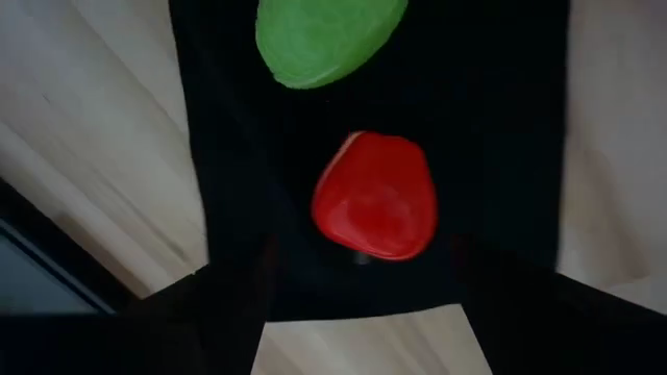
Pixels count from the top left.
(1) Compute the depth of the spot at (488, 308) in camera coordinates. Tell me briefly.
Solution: 3.3 in, roughly.
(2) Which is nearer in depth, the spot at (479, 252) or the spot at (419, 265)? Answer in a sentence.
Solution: The spot at (479, 252) sits closer.
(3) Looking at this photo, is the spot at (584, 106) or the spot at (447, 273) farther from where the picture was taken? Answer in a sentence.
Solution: The spot at (447, 273) is more distant.
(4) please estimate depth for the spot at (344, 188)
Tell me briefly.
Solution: About 5.6 in from the camera.
